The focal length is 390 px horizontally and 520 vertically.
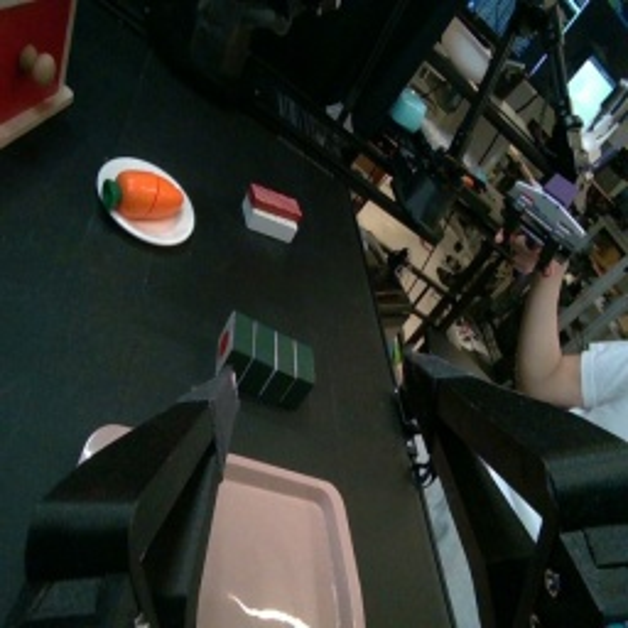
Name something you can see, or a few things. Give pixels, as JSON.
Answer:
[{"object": "person", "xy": [558, 381]}, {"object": "green box", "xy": [266, 364]}, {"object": "small red-and-white block", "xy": [271, 214]}]

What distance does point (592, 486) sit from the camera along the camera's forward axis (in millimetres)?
72

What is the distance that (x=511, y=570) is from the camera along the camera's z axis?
0.328ft

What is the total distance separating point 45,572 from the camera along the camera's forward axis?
0.222ft

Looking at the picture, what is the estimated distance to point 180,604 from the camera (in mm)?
97

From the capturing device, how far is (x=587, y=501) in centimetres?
7.2

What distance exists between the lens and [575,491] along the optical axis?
7.2 centimetres

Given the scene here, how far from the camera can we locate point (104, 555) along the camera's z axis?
68 millimetres

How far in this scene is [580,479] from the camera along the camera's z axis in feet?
0.238
